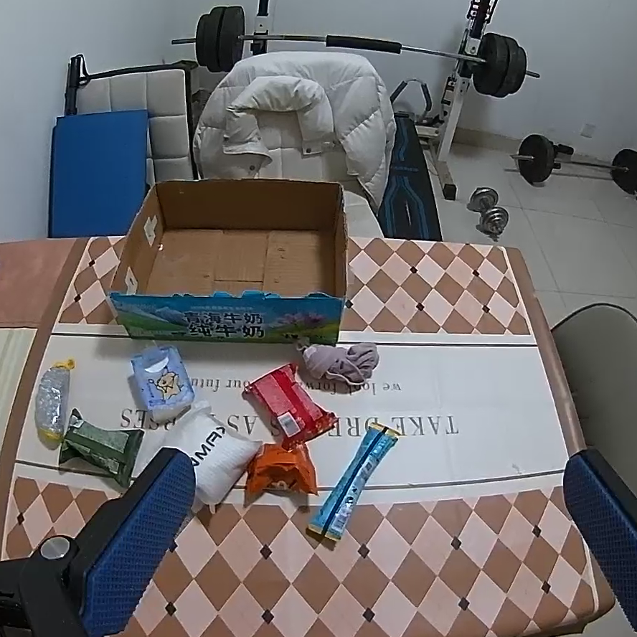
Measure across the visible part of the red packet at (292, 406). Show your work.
Actual size: about 10.5 cm
Edges: (270, 372), (313, 437)
Size in the image = sqrt((313 - 270)^2 + (437 - 372)^2) = 78 px
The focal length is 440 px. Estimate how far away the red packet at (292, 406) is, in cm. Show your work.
Depth = focal length * actual size / size in the image = 440 * 10.5 / 78 = 59.2 cm
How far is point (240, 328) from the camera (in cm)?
58.0
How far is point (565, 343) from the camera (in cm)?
71.8
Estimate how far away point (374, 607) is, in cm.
44.8
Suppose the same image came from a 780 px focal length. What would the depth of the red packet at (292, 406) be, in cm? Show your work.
Depth = focal length * actual size / size in the image = 780 * 10.5 / 78 = 105.0 cm
